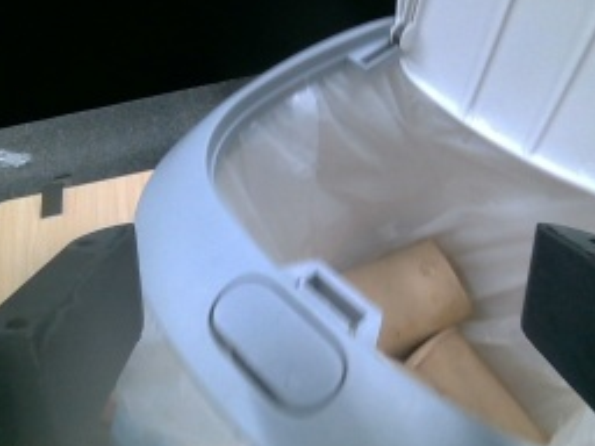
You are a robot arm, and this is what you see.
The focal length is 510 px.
For this image, determine the depth of the spot at (226, 152). Measure in inches. Tell me briefly.
Somewhere near 7.8 inches.
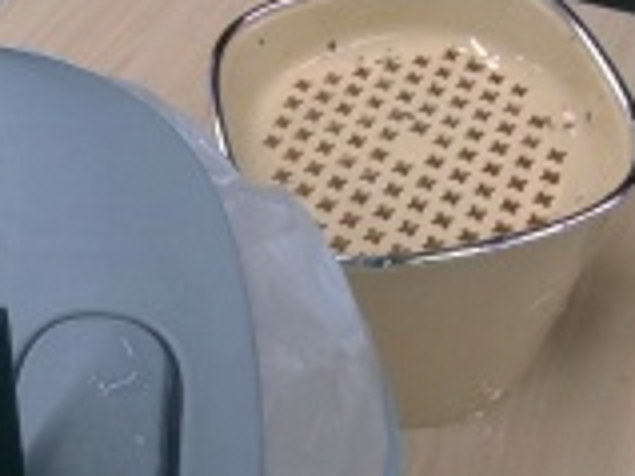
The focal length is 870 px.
For this image, determine the depth of the spot at (485, 74). Measure in inches. Tell me briefly.
Somewhere near 14.4 inches.
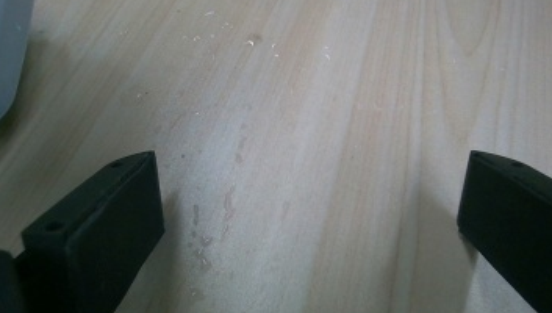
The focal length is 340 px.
For this image, determine the depth of the spot at (302, 287). Measure in inches. Tell me briefly.
Somewhere near 3.6 inches.
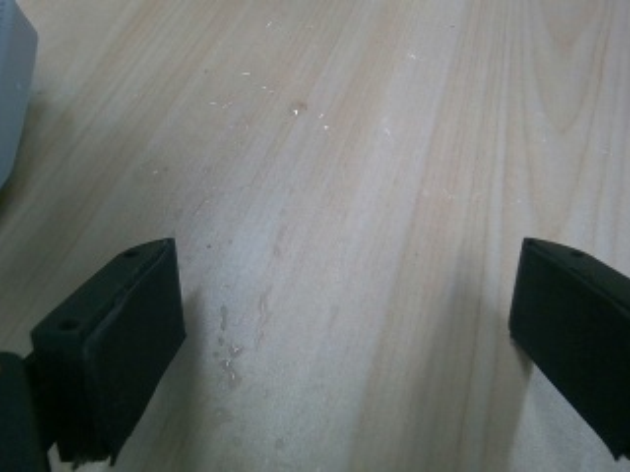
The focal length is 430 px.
For this image, determine the depth of the spot at (577, 327). Measure in inches. Tell me briefly.
Somewhere near 2.9 inches.
